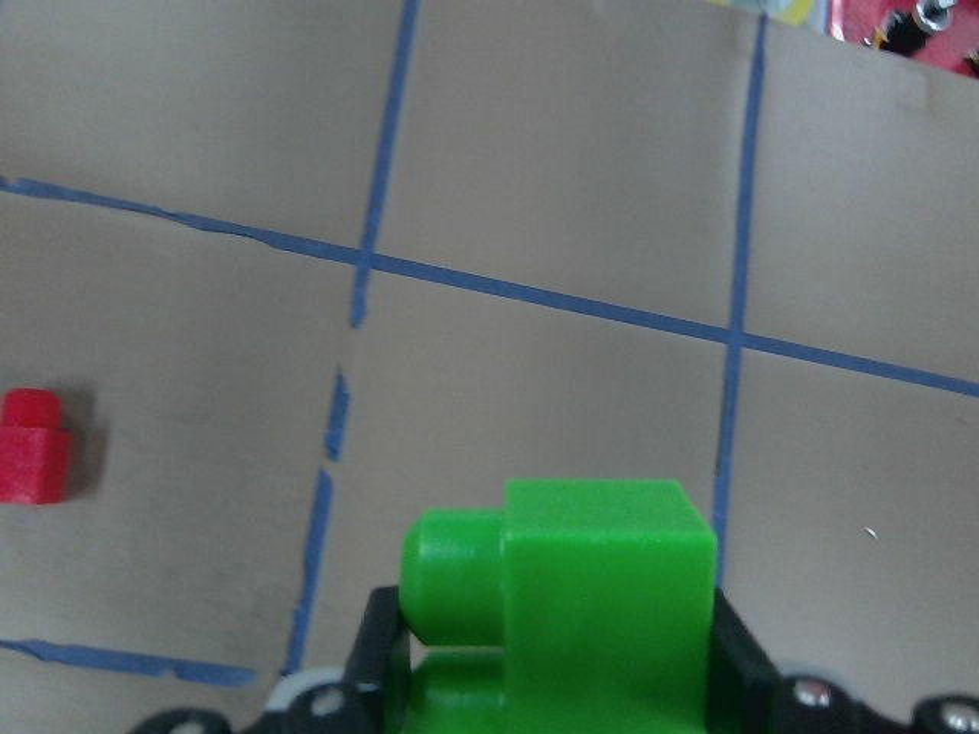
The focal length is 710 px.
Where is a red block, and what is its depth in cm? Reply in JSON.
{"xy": [35, 444], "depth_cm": 34.8}
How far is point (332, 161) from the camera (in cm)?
43.1
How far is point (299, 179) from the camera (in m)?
0.42
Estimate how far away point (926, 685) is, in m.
0.45
